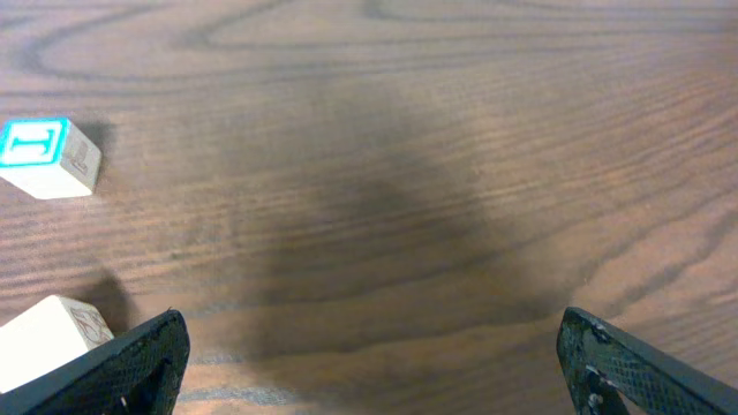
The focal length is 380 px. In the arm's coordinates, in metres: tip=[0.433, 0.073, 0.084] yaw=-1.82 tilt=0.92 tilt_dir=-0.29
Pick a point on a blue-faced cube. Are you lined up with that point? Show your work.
Blue-faced cube: at (50, 156)
Spot straight below the gripper: (356, 372)
Gap right in the picture ~ -0.152 m
Gap up in the picture ~ 0.092 m
Picture right, in the arm's axes = (cos(yaw), sin(yaw)) = (cos(-1.82), sin(-1.82)) = (-0.247, -0.969)
Picture up, in the arm's axes = (-sin(yaw), cos(yaw)) = (0.969, -0.247)
Move = gap right * picture right + gap up * picture up = -0.152 * (-0.247, -0.969) + 0.092 * (0.969, -0.247) = (0.127, 0.125) m
Target = tip + move = (0.433, 0.073) + (0.127, 0.125) = (0.560, 0.198) m
Distance to move = sqrt(0.127**2 + 0.125**2) = 0.178 m
Lined up (within 0.02 m)? 0.178 >= 0.02, so no
